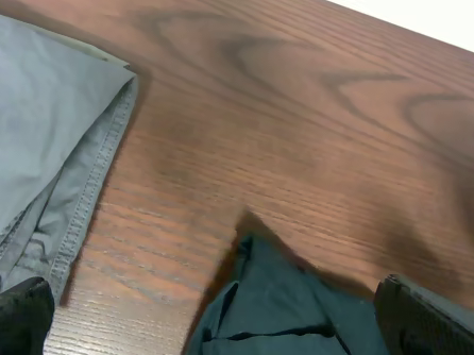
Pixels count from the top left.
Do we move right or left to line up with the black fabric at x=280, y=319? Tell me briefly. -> Right!
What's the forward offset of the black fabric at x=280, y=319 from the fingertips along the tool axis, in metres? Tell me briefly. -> 0.143m ahead.
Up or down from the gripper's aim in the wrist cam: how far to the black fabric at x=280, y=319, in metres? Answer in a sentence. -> Moving 0.175m down aligns it.
